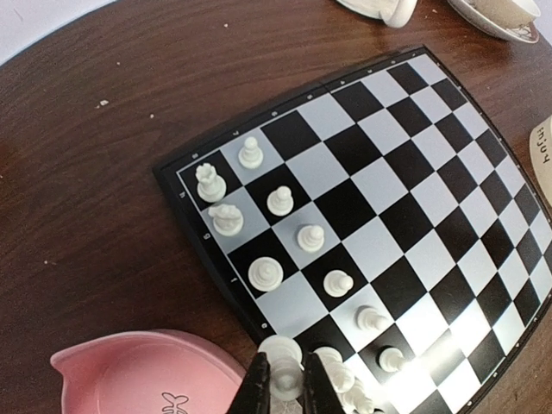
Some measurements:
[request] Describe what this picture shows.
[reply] A gripper is over a black and white chessboard with white chess pieces along one side, with a pink bowl next to it and some pale dishes at the edges.
[request] Using depth, how far is the spot at (79,246) from the spot at (269,154)?
[reply] approximately 15.5 centimeters
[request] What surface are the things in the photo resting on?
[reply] A dark brown wooden table
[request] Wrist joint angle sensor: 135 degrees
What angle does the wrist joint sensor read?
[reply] 135 degrees
[request] Quick one: depth of the pink bowl at (130,375)?
[reply] approximately 15.0 centimeters
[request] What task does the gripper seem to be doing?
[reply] It seems to be picking up or placing a white chess piece.
[request] How far off is the pink bowl at (130,375) from the spot at (67,286)?
[reply] approximately 8.1 centimeters
